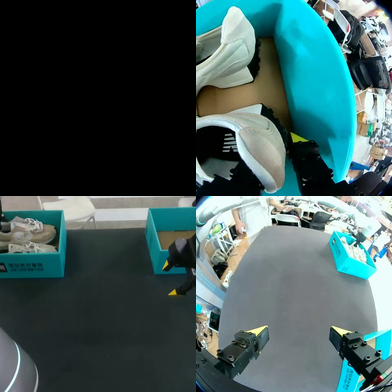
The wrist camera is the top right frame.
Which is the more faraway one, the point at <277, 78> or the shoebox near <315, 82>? the point at <277, 78>
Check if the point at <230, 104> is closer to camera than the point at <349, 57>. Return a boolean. true
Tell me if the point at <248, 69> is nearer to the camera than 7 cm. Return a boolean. false
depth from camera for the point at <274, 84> about 16.7 cm
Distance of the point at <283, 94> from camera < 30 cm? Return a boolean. true
